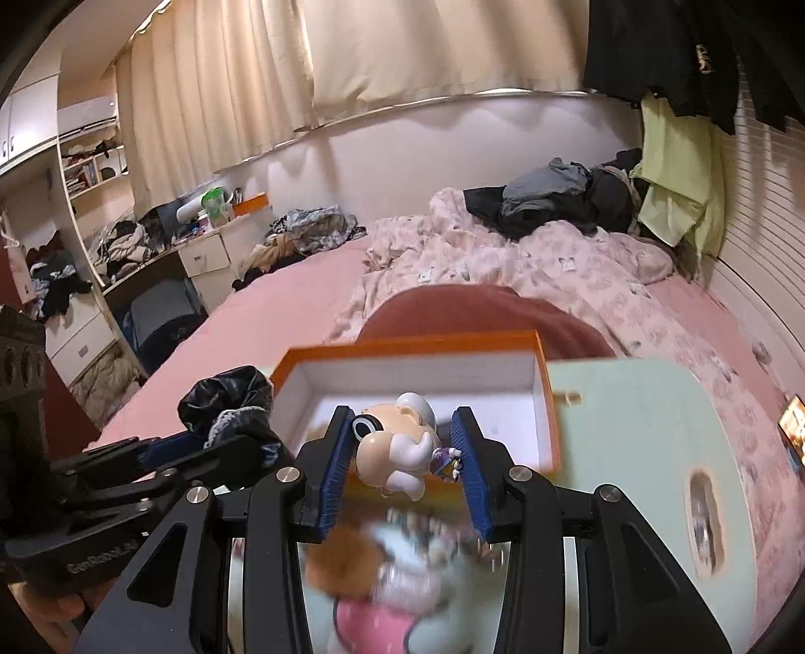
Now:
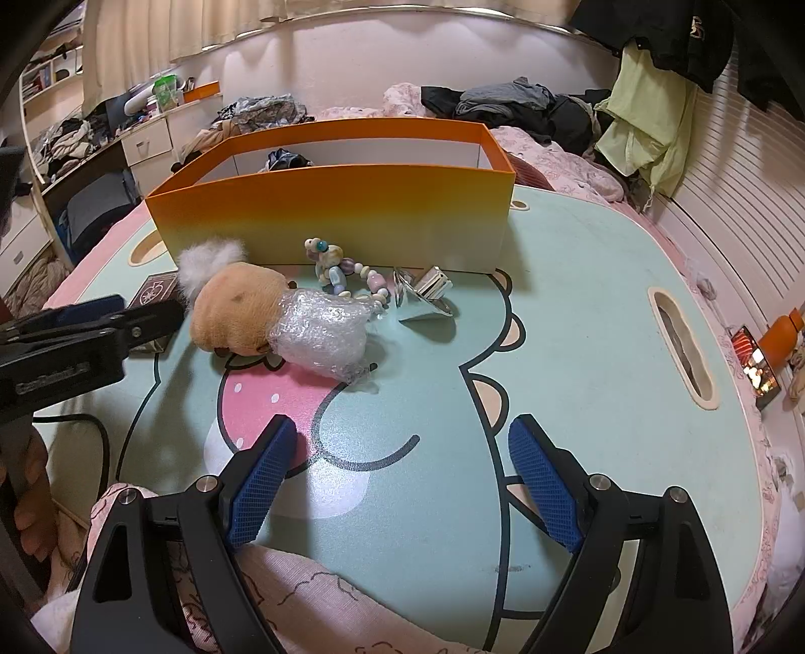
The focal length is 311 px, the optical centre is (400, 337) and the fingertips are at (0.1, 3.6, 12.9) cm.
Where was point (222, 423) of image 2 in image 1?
[339, 635]
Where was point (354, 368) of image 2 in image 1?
[432, 612]
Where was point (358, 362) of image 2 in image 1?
[435, 609]
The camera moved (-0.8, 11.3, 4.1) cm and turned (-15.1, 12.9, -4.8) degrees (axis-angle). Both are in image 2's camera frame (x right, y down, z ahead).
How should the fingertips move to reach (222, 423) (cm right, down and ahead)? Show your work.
In image 1: (339, 635)
Lens distortion: too large to triangulate
Depth ≈ 12.0 cm
Right of the camera ≈ -8.1 cm
Down from the camera ≈ 3.9 cm
Offset = (right, down, depth) − fingertips = (-8.1, 3.9, 12.0) − (0.1, 3.6, 12.9) = (-8.2, 0.3, -0.9) cm
Between the fingers? no
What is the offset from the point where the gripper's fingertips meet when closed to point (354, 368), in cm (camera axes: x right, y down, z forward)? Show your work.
In image 1: (432, 612)
Lens distortion: too large to triangulate
Depth ≈ 12.8 cm
Right of the camera = (x − centre x) × depth ÷ focal length = (354 − 400) × 12.8 ÷ 311 = -1.9 cm
Down from the camera = (y − centre y) × depth ÷ focal length = (368 − 337) × 12.8 ÷ 311 = 1.3 cm
Offset = (right, down, depth) − fingertips = (-1.9, 1.3, 12.8) − (0.1, 3.6, 12.9) = (-2.0, -2.3, -0.1) cm
Between the fingers? no
